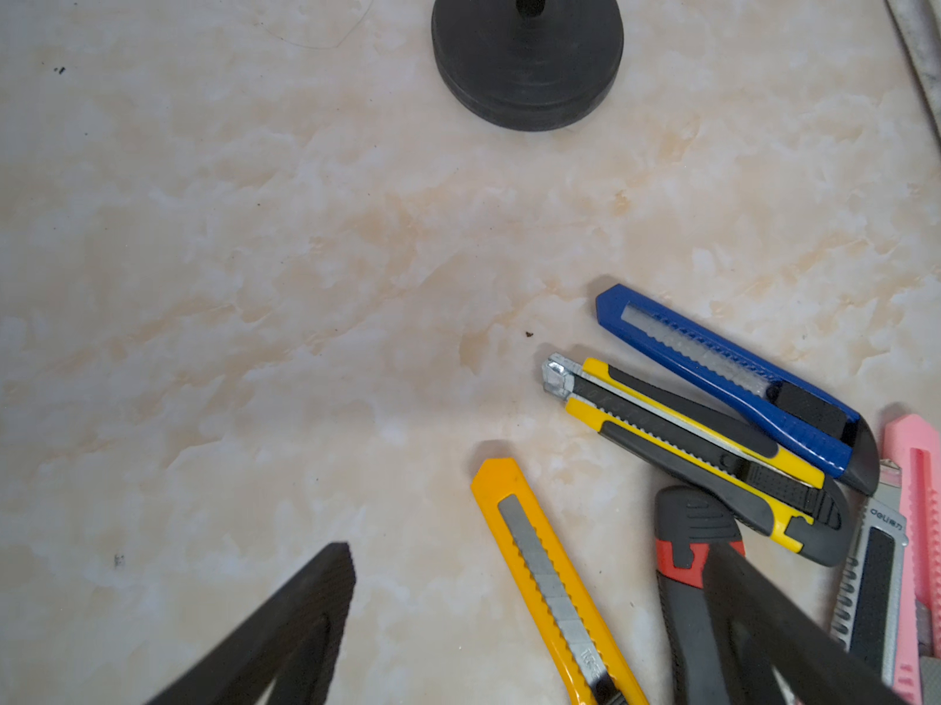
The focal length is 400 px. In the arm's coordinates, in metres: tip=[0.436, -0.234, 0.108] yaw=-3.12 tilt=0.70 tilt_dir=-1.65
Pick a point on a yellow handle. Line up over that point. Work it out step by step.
Yellow handle: pixel (497, 480)
Going straight down, the gripper lands at: (515, 509)
Error right in the image ≈ -0.008 m
Error up in the image ≈ 0.011 m
Image right, in the arm's axes = (cos(yaw), sin(yaw)) = (cos(-3.12), sin(-3.12)) = (-1.000, -0.022)
Image up, in the arm's axes = (-sin(yaw), cos(yaw)) = (0.022, -1.000)
Move = error right × image right + error up × image up = -0.008 × (-1.000, -0.022) + 0.011 × (0.022, -1.000) = (0.008, -0.011) m
Goal = tip + move = (0.436, -0.234) + (0.008, -0.011) = (0.444, -0.245) m
Distance to move = √(0.008² + (-0.011)²) = 0.014 m
Lined up before the move (within 0.02 m)? 0.014 < 0.02, so yes
